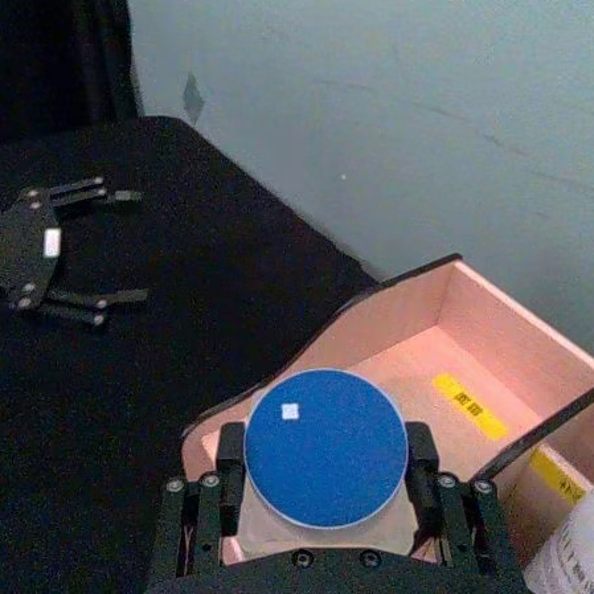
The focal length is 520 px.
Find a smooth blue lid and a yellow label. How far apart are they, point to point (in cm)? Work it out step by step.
Smooth blue lid: pixel (326, 435), depth ≈ 14.7 cm
Yellow label: pixel (446, 382), depth ≈ 31.3 cm
Offset across the image ≈ 8.2 cm
Depth offset = 31.3 − 14.7 = 16.6 cm
Total distance = √(offset across the image² + depth offset²) = √(8.2² + 16.6²) = 18.5 cm
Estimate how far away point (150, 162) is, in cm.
69.8
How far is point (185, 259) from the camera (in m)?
0.536
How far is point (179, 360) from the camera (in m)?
0.431
